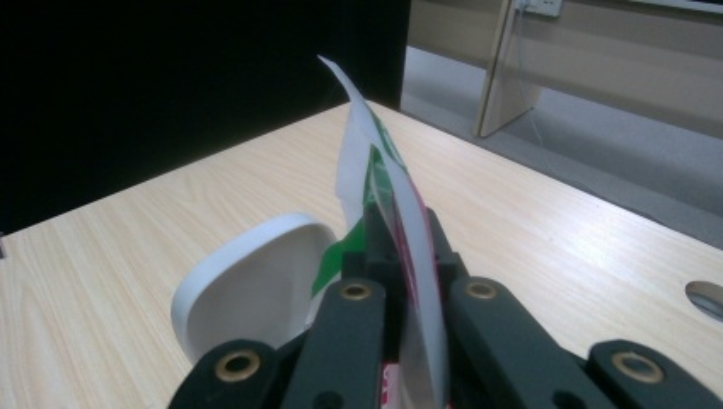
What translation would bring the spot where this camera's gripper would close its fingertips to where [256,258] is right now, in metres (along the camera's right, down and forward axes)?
(-0.047, 0.013, 0.022)

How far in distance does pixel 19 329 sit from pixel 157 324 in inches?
4.32

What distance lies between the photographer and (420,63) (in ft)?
8.390

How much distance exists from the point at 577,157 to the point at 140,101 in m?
1.867

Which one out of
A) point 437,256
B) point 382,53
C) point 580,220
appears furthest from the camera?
point 382,53

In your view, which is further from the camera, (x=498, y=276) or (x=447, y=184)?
(x=447, y=184)

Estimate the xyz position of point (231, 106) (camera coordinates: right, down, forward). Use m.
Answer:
(-0.301, -0.227, 0.857)

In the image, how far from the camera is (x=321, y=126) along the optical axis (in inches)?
22.61

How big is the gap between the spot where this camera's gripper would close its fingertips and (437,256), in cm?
3.2

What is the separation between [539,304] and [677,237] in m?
0.207

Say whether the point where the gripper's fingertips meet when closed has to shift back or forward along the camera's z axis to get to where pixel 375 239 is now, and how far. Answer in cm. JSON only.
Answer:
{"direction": "back", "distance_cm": 2.5}

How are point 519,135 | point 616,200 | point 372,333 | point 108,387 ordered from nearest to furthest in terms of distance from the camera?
1. point 372,333
2. point 108,387
3. point 616,200
4. point 519,135

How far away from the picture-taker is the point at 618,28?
1354mm

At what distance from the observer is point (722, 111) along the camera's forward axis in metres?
1.303

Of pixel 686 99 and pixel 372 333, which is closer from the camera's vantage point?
pixel 372 333

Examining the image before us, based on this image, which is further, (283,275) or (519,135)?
(519,135)

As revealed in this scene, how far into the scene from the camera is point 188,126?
0.800m

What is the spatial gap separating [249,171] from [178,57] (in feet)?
1.356

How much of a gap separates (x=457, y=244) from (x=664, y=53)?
1.470m

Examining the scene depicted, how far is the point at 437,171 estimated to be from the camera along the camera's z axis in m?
0.491

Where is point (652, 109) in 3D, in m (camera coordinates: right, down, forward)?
(1.128, -0.366, 1.423)

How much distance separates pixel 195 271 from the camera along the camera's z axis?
0.125 m

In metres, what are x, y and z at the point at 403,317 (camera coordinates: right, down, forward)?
(0.009, 0.024, 0.078)

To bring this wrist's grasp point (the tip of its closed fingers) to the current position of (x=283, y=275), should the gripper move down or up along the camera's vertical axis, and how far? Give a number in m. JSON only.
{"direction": "down", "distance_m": 0.022}

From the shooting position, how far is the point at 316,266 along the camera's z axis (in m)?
0.168

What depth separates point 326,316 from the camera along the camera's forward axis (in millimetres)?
64

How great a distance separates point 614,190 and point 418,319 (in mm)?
1923
